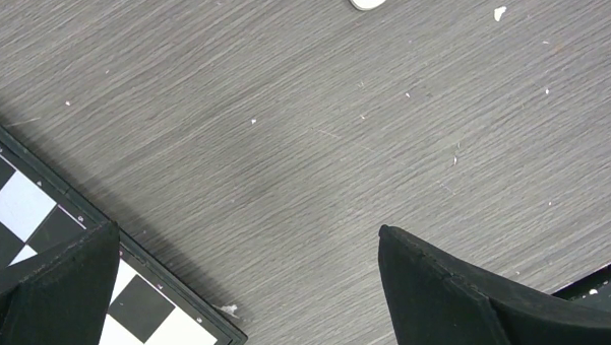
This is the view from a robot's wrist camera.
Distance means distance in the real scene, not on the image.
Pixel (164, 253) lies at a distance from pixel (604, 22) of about 34.3 centimetres.
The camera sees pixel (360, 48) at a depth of 31.1 centimetres.
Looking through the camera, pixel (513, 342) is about 7.6 centimetres away.
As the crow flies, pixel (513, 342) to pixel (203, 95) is 26.4 centimetres.
